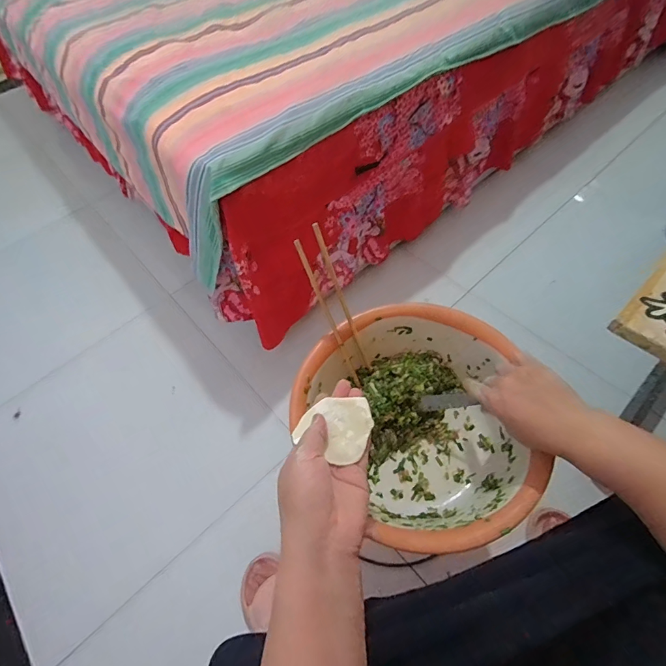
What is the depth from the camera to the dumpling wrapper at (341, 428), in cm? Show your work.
Opposite edges: (292, 432), (371, 432)
Actual size across the view ≈ 7.3 cm
Size in pixels = 371 - 292 = 79 px
Focal length ≈ 380 px
Distance from the camera = focal length × actual size / size in pixels = 380 × 7.3 / 79 = 35.1 cm
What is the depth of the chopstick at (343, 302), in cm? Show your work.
Opposite edges: (313, 223), (366, 367)
Actual size across the view ≈ 19.6 cm
Size in pixels = √((366 - 313)² + (367 - 223)²) = 153 px
Distance from the camera = focal length × actual size / size in pixels = 380 × 19.6 / 153 = 48.7 cm
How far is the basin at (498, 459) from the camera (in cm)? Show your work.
Opposite edges: (304, 361), (540, 499)
Actual size across the view ≈ 34.7 cm
Size in pixels = √((540 - 304)² + (499 - 361)²) = 273 px
Distance from the camera = focal length × actual size / size in pixels = 380 × 34.7 / 273 = 48.3 cm
